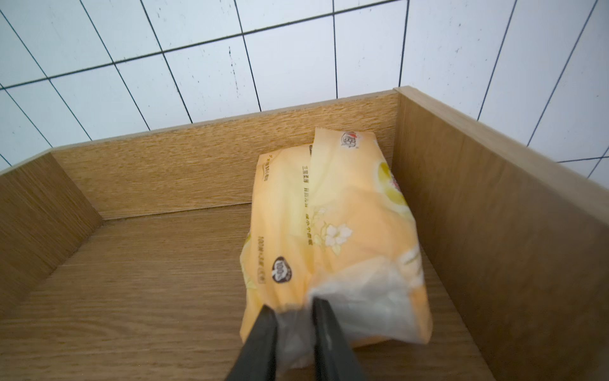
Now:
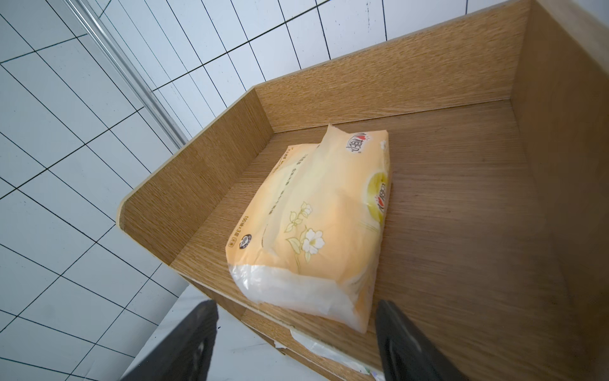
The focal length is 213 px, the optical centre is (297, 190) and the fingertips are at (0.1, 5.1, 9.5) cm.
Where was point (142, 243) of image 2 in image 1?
out of view
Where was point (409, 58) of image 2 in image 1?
[288, 136]
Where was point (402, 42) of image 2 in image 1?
[278, 116]
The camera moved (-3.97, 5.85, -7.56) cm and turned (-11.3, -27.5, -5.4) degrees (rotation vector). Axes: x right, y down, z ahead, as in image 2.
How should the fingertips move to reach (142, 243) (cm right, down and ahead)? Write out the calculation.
Match in image 1: out of view, so can't triangulate
Depth ≈ 22.0 cm
Right of the camera ≈ -16.0 cm
Down from the camera ≈ 5.1 cm
From the fingertips = (right, down, depth) - fingertips = (-16.0, 5.1, 22.0) - (0.1, 5.1, 9.5) = (-16.1, 0.0, 12.5) cm
Between the fingers? no
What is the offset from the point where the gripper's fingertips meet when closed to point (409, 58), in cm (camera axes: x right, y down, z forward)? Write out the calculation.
Match in image 1: (288, 136)
Lens distortion: small, but non-square pixels can throw off triangulation
Depth ≈ 22.4 cm
Right of the camera ≈ 11.7 cm
Down from the camera ≈ -13.0 cm
From the fingertips = (right, down, depth) - fingertips = (11.7, -13.0, 22.4) - (0.1, 5.1, 9.5) = (11.6, -18.1, 12.9) cm
Between the fingers? no
